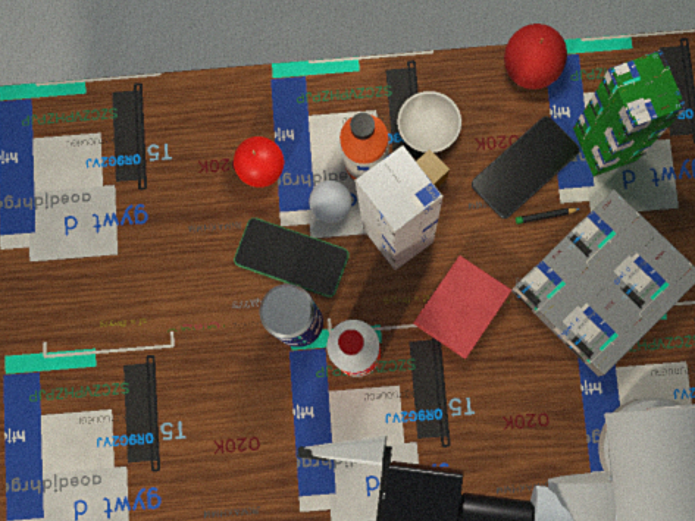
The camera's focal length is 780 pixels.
**How far into the scene is the phone @ <525, 168>, counting from the camera?**
106.5 cm

**Along the optical axis, what's the offset from the spot at pixel <310, 451> to the box @ <398, 207>?**
18.3 cm

**From where this photo was taken, how far away is the can @ <291, 316>?**
92.8 cm

